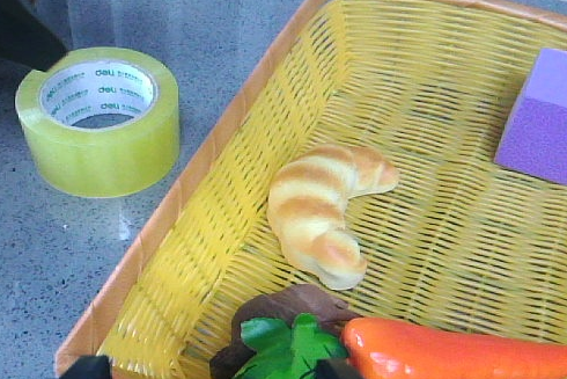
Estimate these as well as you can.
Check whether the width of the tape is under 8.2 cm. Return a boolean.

false

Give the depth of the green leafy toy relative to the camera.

24.7 cm

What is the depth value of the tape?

36.7 cm

